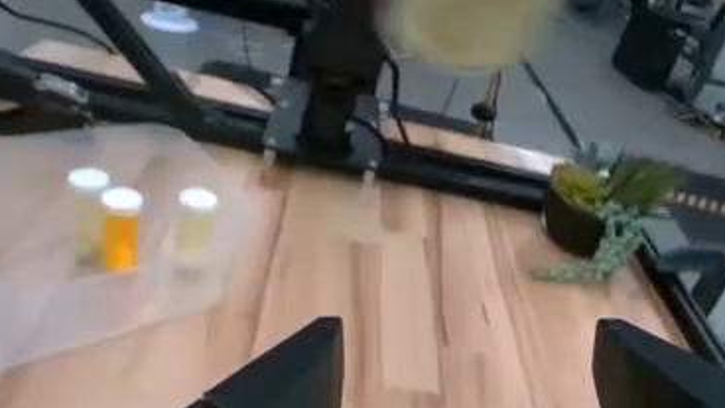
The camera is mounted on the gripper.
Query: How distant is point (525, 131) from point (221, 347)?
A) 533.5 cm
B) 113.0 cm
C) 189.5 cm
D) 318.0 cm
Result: D
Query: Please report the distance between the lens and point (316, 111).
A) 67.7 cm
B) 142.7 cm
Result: A
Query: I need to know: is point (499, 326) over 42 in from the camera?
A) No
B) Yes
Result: A
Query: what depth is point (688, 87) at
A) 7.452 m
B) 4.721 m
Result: B
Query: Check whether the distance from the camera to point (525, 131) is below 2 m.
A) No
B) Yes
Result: A
